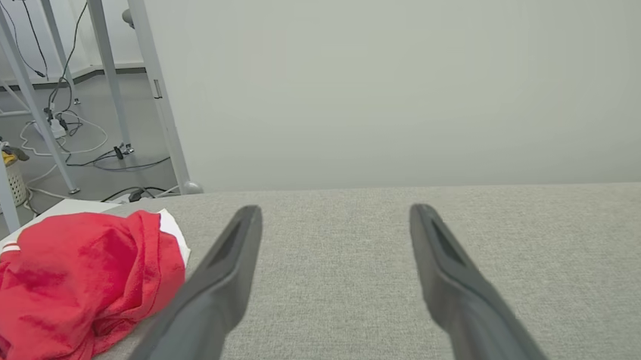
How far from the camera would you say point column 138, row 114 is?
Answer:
206.8 cm
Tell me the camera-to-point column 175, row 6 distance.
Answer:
60.4 cm
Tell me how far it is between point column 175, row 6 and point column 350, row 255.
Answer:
51.2 cm
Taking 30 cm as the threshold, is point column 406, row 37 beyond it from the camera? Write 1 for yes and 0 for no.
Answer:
1
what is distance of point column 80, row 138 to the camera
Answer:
178.1 cm
